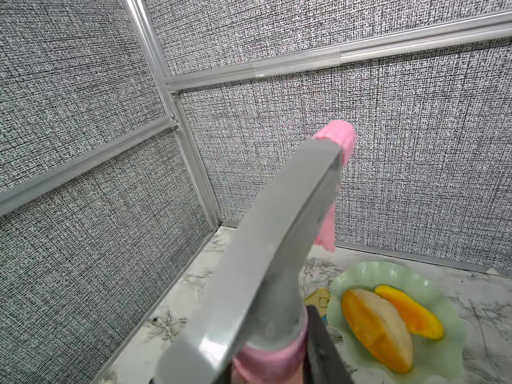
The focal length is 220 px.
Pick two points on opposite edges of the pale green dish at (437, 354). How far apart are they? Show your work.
Real span ≈ 20.5 cm
Opposite edges: (375, 367), (421, 276)
Span in pixels = √((421 − 375)² + (367 − 276)²) = 102 px
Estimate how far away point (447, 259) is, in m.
0.56
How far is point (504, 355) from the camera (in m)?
0.39
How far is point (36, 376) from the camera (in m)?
0.45
